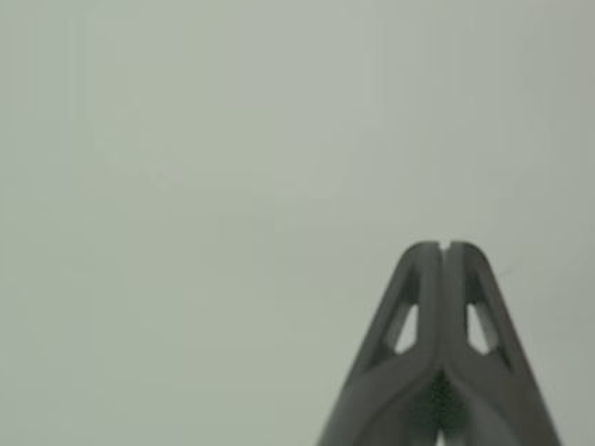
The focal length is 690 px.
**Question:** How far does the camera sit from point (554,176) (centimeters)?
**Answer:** 57.9 centimeters.

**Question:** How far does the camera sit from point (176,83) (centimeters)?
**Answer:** 59.5 centimeters.

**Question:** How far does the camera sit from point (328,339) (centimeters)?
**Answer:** 70.6 centimeters.

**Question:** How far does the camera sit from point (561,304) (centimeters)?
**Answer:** 64.4 centimeters.

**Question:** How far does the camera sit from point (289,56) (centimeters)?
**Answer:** 56.7 centimeters.

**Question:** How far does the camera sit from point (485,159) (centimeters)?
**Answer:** 58.2 centimeters.

